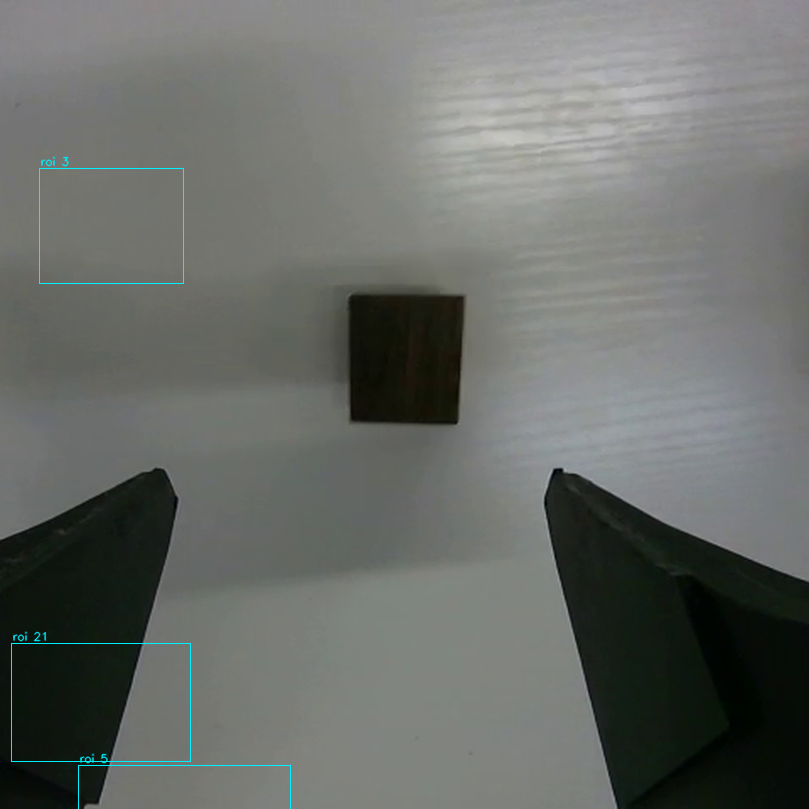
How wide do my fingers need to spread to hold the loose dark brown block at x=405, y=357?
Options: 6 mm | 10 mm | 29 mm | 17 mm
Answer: 29 mm
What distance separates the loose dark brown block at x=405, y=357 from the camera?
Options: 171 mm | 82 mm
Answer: 171 mm
